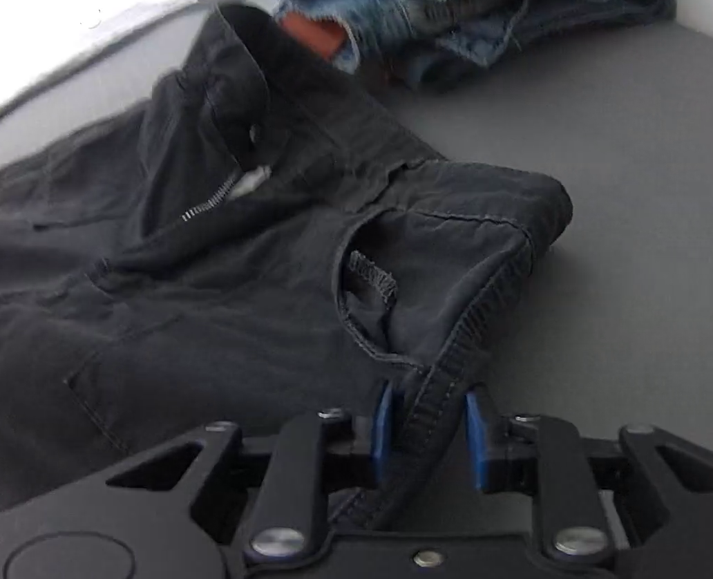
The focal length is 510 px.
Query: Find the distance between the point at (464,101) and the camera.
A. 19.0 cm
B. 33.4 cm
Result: B.
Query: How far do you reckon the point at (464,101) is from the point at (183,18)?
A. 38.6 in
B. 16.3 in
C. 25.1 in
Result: B.
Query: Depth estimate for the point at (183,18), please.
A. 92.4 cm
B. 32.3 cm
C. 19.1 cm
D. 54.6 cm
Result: D.
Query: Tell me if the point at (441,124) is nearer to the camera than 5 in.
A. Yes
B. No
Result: B.
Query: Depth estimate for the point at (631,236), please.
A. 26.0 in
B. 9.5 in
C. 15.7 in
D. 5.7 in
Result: B.
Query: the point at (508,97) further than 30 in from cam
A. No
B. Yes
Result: A.
